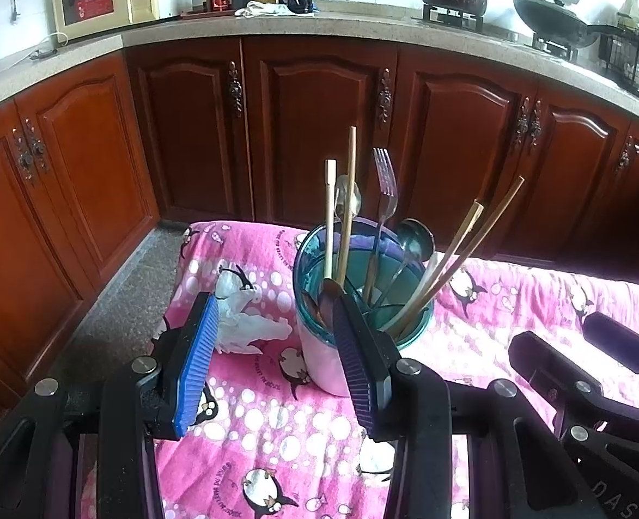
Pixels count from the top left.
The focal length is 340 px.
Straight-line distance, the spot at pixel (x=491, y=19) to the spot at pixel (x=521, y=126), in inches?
25.4 inches.
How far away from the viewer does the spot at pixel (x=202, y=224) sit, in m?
0.450 metres.
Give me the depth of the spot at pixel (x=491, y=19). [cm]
97.2 centimetres.
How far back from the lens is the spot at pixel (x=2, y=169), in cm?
46.4 centimetres.
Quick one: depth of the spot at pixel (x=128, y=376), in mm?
72 millimetres.
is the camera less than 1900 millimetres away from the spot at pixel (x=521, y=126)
Yes.
